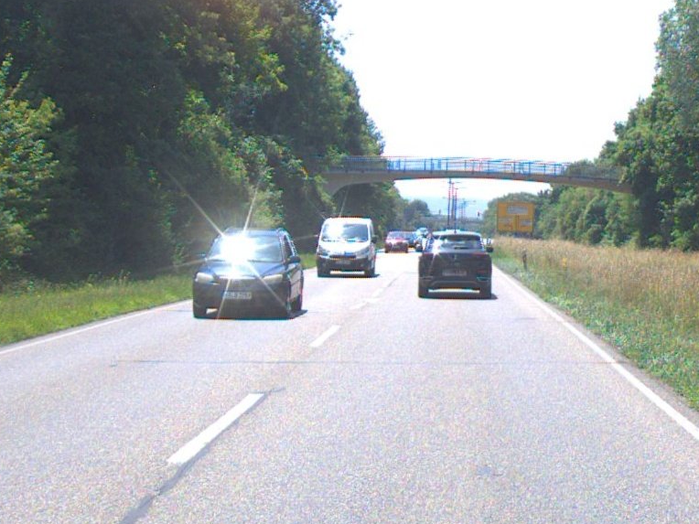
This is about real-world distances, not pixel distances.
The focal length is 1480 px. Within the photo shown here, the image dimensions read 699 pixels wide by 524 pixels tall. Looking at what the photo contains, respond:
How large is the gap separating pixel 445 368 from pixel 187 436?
20.4 ft

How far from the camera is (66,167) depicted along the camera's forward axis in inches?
1600

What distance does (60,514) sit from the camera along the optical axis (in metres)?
8.25

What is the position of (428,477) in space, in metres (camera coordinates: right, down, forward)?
(0.50, 1.30, 9.36)

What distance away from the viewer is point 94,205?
40.7 m

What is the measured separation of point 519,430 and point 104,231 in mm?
34129

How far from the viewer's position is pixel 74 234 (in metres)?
38.5

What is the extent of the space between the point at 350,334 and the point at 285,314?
5073mm

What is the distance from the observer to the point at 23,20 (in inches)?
1903

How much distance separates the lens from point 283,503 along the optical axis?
335 inches

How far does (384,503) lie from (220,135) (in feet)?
217

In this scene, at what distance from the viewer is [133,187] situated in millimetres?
53911

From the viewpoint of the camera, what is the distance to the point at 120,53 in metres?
43.8

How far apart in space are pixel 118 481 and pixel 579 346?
1160 centimetres

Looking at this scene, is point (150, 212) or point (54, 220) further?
point (150, 212)

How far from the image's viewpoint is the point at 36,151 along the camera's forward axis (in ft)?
132

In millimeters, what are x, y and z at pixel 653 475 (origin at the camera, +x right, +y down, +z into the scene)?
(1953, 1318, 9404)

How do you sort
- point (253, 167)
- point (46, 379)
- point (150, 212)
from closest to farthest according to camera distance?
point (46, 379)
point (150, 212)
point (253, 167)

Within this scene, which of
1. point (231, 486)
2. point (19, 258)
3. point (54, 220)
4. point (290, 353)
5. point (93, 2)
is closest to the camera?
point (231, 486)

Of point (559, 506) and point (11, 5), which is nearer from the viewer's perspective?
point (559, 506)

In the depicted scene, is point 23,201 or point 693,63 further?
point 693,63

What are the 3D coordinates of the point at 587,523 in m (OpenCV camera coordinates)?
(1.25, 1.32, 7.75)

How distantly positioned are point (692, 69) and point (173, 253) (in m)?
25.2
